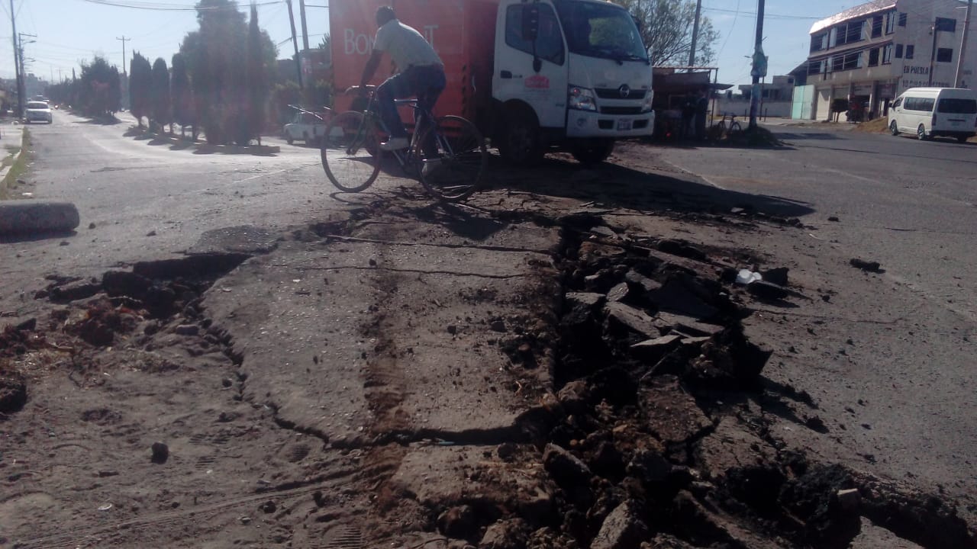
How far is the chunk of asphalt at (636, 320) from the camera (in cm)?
403.9
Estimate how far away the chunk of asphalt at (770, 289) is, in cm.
513.7
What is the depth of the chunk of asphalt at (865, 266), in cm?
613.7
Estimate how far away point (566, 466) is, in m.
2.635
